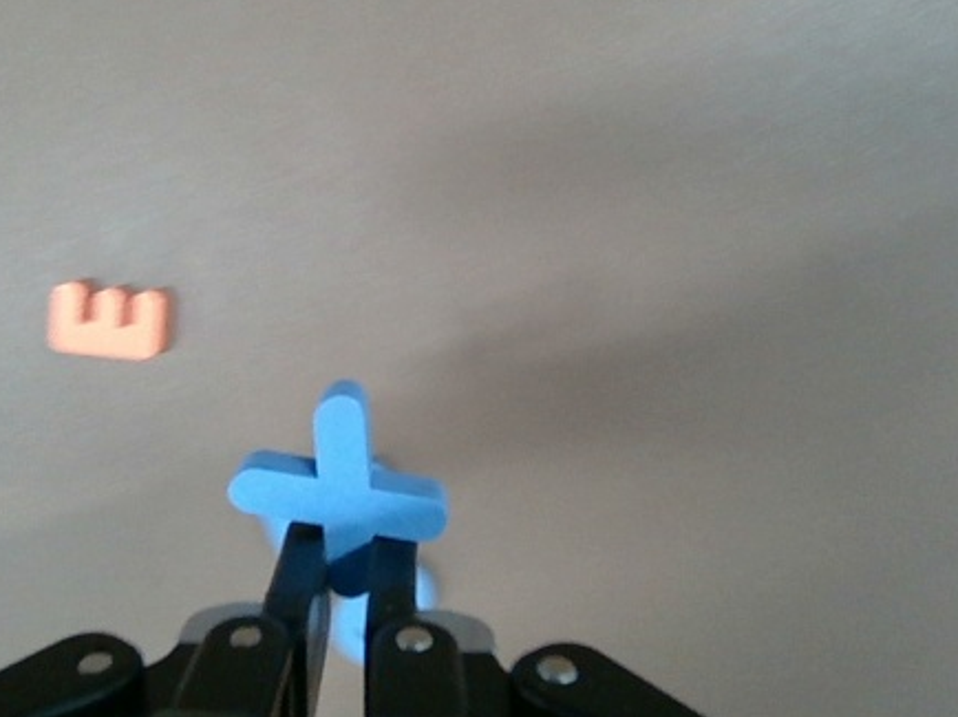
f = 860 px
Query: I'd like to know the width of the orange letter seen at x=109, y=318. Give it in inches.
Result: 0.8 inches
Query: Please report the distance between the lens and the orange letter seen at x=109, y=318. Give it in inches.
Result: I'd estimate 9.8 inches.
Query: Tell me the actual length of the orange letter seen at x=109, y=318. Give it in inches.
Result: around 1.4 inches
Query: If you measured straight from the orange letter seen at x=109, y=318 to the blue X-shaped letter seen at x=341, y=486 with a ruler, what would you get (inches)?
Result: About 5.0 inches.
